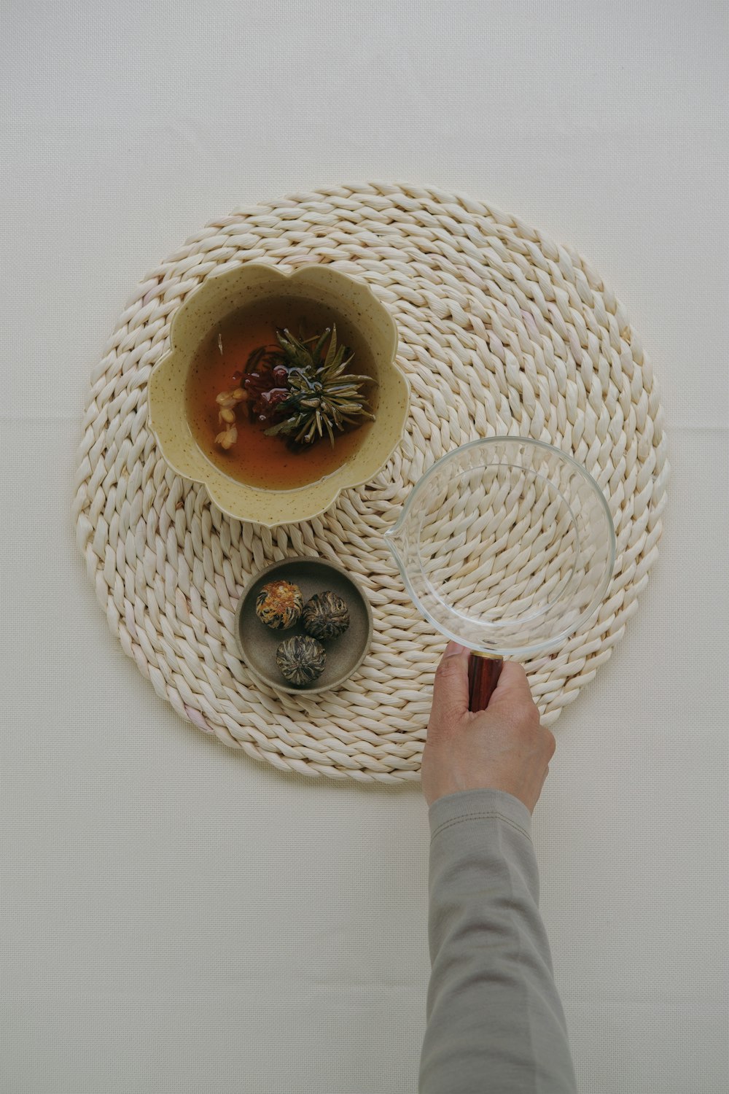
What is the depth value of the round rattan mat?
~74.9 cm.
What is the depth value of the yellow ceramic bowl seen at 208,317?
~71.6 cm.
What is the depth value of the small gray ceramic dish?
~74.8 cm.
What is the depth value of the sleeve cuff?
~67.2 cm.
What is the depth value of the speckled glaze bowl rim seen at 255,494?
~72.1 cm.
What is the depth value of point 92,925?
~76.2 cm.
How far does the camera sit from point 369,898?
~75.9 cm.
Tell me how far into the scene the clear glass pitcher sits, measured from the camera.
~74.3 cm.
